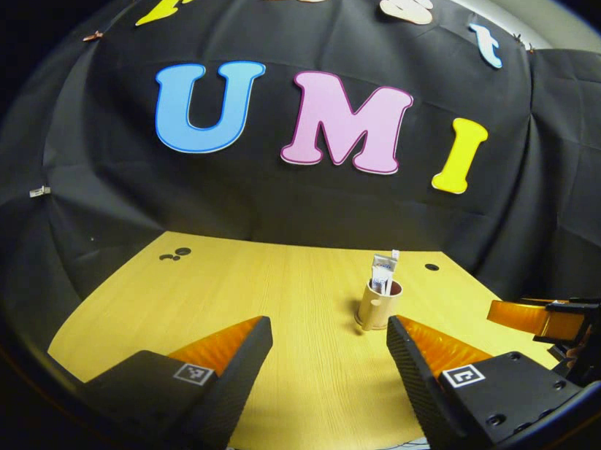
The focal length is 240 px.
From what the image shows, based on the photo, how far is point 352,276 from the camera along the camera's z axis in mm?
566

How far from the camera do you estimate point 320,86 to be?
0.489 meters

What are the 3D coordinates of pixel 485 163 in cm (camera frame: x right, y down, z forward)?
(59.6, -22.7, 56.0)

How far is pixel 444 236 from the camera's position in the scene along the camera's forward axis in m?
0.701

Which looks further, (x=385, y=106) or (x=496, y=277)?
(x=496, y=277)

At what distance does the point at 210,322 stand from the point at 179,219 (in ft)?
1.514

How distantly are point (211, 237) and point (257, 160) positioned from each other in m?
0.318

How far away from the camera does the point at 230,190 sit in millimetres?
641

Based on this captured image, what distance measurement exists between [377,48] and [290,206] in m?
0.568

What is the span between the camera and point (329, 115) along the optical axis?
527 mm

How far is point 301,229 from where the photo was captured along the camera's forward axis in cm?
70.1

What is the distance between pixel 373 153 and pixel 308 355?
0.552 metres

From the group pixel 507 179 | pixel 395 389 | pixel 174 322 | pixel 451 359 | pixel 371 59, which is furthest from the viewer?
pixel 507 179

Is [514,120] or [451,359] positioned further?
[514,120]

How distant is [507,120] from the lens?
47.9 centimetres

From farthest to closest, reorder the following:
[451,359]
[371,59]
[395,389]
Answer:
[371,59], [395,389], [451,359]

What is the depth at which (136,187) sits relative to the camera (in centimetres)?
62.4

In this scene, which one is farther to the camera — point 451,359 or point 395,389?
point 395,389

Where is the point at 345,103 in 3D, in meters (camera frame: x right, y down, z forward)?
(0.103, -0.350, 0.510)

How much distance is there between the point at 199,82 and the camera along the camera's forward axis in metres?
0.473

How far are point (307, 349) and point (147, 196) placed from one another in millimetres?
683

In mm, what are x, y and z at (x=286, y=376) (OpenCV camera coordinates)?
(-29, 247, 271)

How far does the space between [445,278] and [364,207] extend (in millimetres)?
341
